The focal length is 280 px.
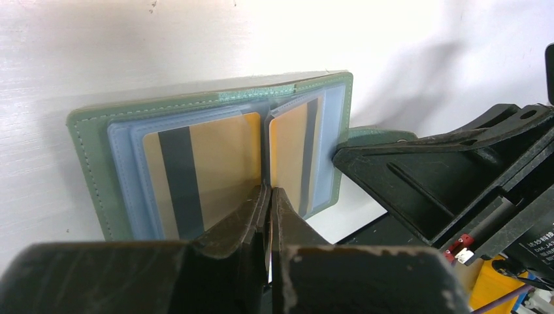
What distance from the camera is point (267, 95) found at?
153 millimetres

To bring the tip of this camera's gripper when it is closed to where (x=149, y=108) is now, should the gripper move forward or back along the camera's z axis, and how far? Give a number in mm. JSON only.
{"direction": "back", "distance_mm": 28}

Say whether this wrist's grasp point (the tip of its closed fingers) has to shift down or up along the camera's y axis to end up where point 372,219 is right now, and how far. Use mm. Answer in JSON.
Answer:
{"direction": "down", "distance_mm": 43}

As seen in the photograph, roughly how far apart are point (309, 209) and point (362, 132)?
2.79 inches

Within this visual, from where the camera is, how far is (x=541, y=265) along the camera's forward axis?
0.17 m

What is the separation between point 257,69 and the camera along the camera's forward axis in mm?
148

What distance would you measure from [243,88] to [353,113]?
94mm

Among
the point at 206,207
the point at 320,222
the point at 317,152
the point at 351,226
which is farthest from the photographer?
the point at 351,226

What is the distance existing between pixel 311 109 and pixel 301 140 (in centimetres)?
1.9

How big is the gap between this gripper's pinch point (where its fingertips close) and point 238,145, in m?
0.03

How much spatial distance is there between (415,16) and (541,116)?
0.356ft

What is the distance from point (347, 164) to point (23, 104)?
166 mm

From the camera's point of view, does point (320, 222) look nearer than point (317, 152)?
No

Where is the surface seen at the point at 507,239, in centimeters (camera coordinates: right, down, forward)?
(12.5, 4.4, 15.5)

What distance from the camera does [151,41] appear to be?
11.5 centimetres

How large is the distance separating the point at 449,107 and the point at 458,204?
16.4 centimetres

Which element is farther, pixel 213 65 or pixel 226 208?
pixel 226 208

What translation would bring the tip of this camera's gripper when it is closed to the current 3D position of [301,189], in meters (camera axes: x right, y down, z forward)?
(0.019, 0.003, 0.043)

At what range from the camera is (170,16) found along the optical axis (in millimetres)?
116

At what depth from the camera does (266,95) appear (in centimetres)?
15.3

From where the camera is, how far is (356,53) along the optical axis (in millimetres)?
185

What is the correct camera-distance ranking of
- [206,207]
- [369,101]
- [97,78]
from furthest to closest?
1. [369,101]
2. [206,207]
3. [97,78]

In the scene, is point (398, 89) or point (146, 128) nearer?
point (146, 128)

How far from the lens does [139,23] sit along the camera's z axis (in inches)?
4.34

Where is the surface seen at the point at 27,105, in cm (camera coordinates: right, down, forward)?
(-9.0, -1.9, 10.0)

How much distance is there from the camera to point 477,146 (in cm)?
15.8

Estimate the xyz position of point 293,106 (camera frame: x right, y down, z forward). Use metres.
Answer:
(0.007, -0.030, 0.160)
